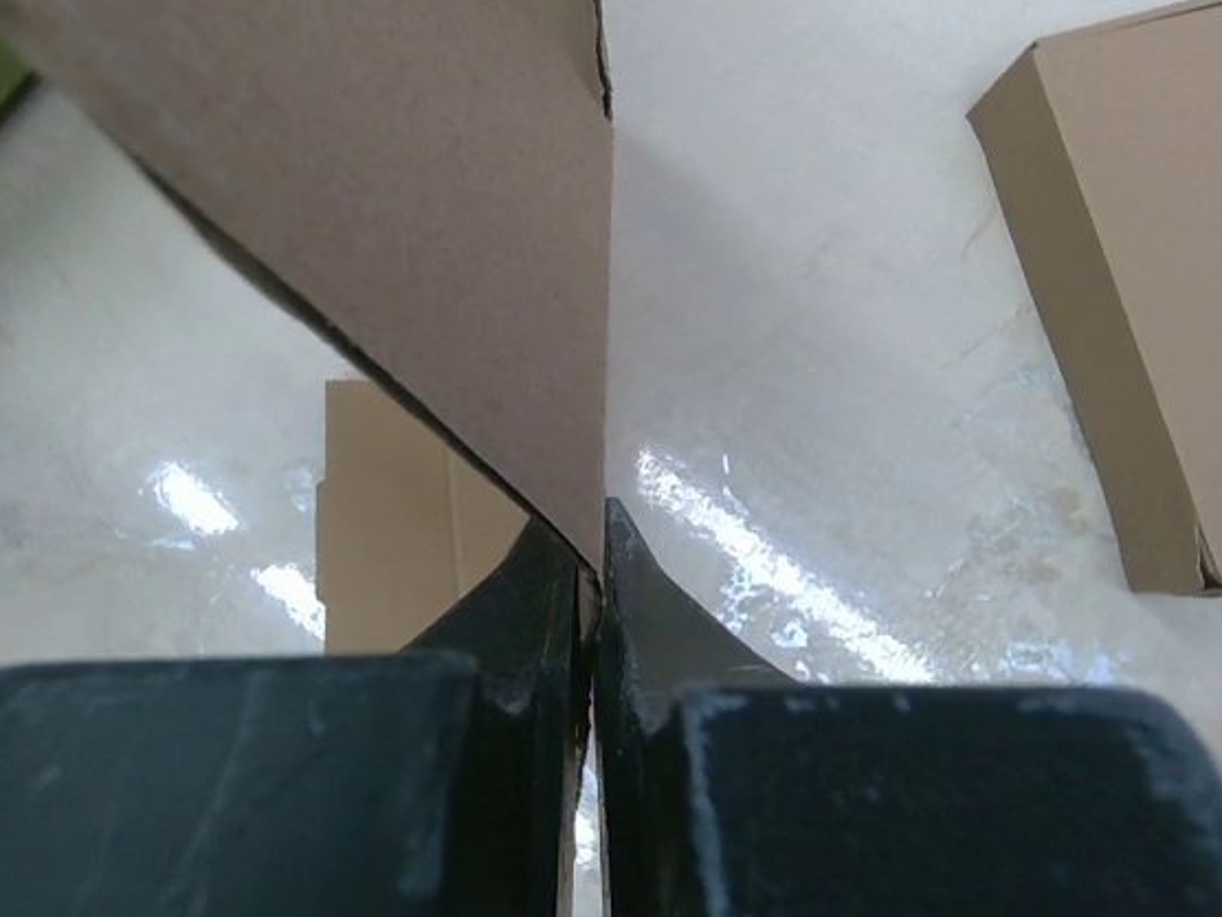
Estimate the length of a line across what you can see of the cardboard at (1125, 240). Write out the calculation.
Real size ≈ 25.8 cm
Endpoints: (1125, 20), (1125, 570)
Size in the image = 570 - 20 = 550 px
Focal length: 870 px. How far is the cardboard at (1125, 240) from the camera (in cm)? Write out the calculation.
Depth = focal length * real size / size in the image = 870 * 25.8 / 550 = 40.8 cm
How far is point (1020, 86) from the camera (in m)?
0.412
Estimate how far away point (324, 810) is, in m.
0.030
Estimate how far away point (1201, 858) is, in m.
0.029
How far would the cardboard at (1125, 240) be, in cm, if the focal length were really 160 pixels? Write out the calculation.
Depth = focal length * real size / size in the image = 160 * 25.8 / 550 = 7.5 cm
